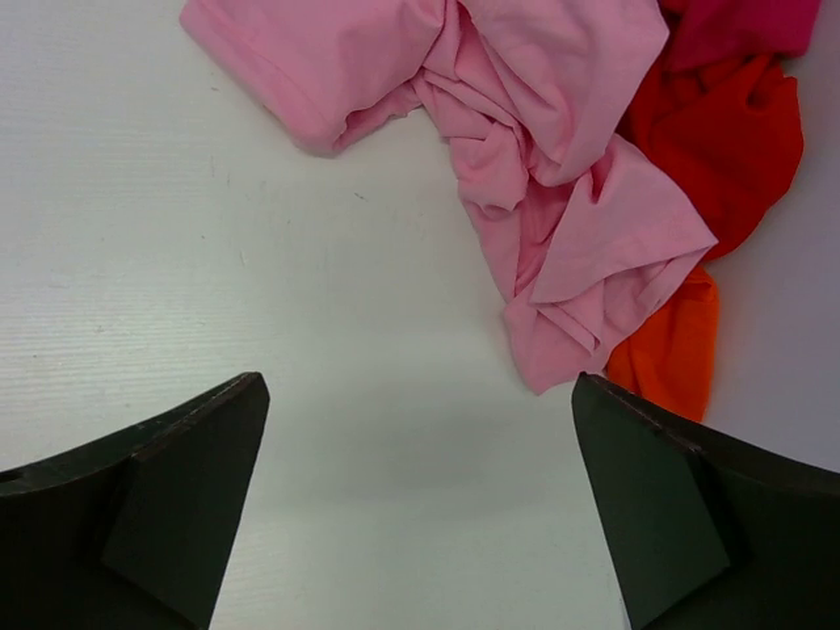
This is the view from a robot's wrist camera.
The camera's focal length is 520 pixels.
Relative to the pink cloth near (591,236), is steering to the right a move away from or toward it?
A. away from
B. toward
B
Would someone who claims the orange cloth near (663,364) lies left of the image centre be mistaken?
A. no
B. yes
B
